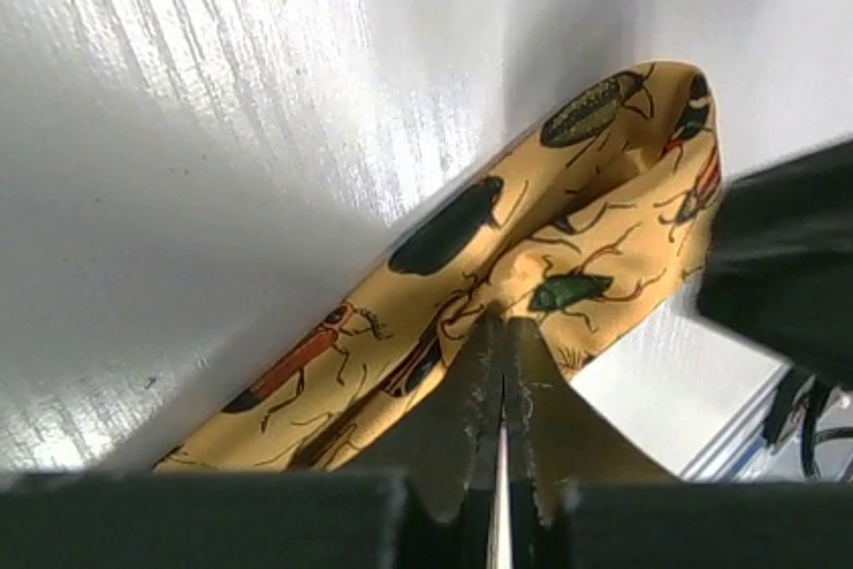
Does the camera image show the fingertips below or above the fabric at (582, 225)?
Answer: Below
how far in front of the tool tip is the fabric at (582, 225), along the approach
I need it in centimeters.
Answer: 0.9 cm
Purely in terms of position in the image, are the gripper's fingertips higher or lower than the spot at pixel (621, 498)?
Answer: Higher
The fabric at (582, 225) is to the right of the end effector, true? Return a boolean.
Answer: True
